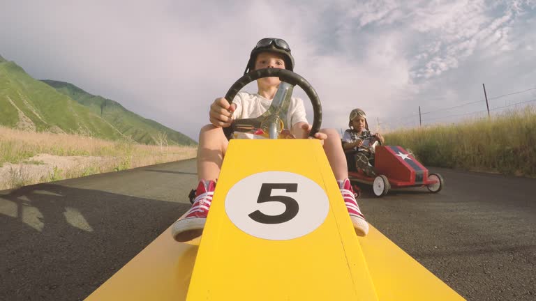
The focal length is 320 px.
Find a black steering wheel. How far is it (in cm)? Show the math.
Location: (283, 79)
Edge pixels: (225, 97), (317, 95)
Size in the image = √((317 - 225)² + (97 - 95)²) = 92 px
Actual size ≈ 31.8 cm
Distance = focal length × actual size / size in the image = 320 × 31.8 / 92 = 110.6 cm
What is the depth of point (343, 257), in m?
0.652
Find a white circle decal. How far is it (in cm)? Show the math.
Location: (276, 205)
Edge pixels: (226, 203), (328, 206)
Size in the image = √((328 - 226)² + (206 - 203)²) = 102 px
Actual size ≈ 23.6 cm
Distance = focal length × actual size / size in the image = 320 × 23.6 / 102 = 74.0 cm
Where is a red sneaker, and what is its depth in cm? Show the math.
Location: (195, 214)
Edge pixels: (180, 241), (212, 181)
Size in the image = √((212 - 180)² + (241 - 181)²) = 68 px
Actual size ≈ 19.9 cm
Distance = focal length × actual size / size in the image = 320 × 19.9 / 68 = 93.6 cm
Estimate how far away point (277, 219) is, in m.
0.709
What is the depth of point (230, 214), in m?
0.710
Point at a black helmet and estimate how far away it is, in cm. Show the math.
Location: (271, 48)
Edge pixels: (249, 55), (289, 49)
Size in the image = √((289 - 249)² + (55 - 49)²) = 40 px
Actual size ≈ 18.5 cm
Distance = focal length × actual size / size in the image = 320 × 18.5 / 40 = 148.0 cm
